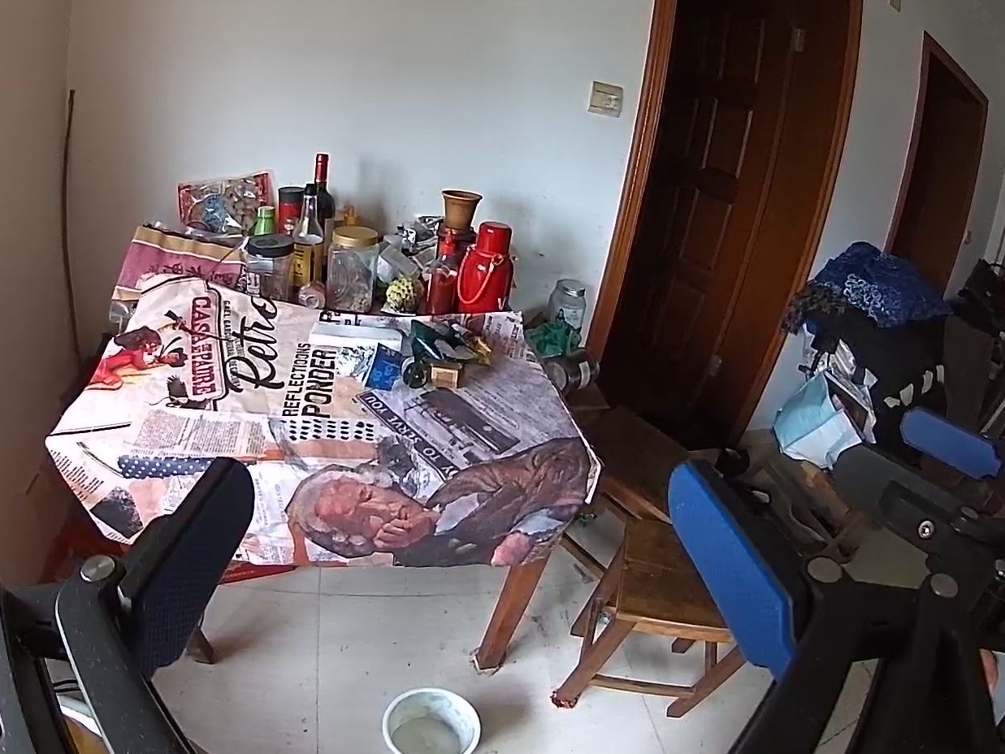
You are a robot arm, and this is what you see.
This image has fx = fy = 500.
**Question:** Measure longest side of the red flask.
(A) 9.6 centimeters (B) 17.4 centimeters (C) 3.0 centimeters (D) 5.3 centimeters
**Answer:** B

**Question:** How wide should I open the fingers to get around the red flask?
(A) 22.3 centimeters (B) 10.2 centimeters
**Answer:** B

**Question:** Tell me the distance between the red flask at (484, 279) and the white bowl at (430, 727).
(A) 49.3 centimeters (B) 12.5 centimeters (C) 24.8 centimeters (D) 97.8 centimeters
**Answer:** D

